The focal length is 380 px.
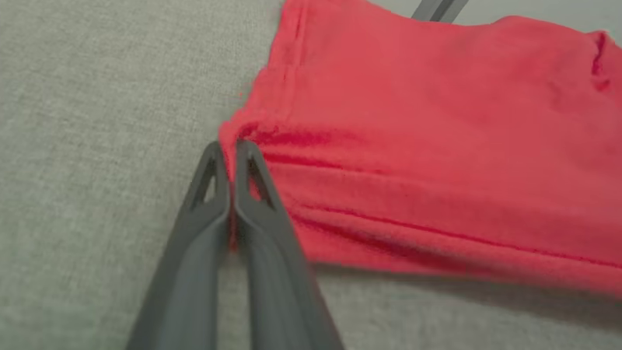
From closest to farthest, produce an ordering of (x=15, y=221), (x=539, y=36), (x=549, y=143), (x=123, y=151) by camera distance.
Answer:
1. (x=15, y=221)
2. (x=123, y=151)
3. (x=549, y=143)
4. (x=539, y=36)

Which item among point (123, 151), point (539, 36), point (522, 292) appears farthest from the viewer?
point (539, 36)

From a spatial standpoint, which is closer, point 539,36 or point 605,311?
point 605,311

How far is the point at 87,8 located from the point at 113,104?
79 mm

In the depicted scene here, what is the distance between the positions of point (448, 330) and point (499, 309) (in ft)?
0.076

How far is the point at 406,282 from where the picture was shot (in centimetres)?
13.3

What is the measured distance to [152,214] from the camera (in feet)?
0.376

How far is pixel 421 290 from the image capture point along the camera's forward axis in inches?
5.26

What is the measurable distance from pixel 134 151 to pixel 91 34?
0.258 ft

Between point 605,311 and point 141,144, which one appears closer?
point 141,144

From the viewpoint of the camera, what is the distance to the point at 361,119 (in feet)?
0.570

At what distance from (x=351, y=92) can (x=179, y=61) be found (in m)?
0.085

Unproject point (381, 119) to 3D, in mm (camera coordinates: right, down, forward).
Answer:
(31, -26, 180)

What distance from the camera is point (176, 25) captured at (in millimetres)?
190

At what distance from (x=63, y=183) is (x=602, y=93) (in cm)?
30.4

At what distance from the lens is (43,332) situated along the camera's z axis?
8.6cm

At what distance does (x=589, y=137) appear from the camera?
22.5cm

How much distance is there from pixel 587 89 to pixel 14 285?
12.15 inches

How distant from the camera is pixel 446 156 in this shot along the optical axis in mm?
173

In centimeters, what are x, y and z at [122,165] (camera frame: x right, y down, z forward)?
(-6.3, -0.3, 12.1)

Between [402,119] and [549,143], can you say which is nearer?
[402,119]

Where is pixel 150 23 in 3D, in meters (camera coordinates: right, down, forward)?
(-0.083, -0.079, 0.183)

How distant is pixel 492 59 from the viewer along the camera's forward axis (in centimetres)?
25.5
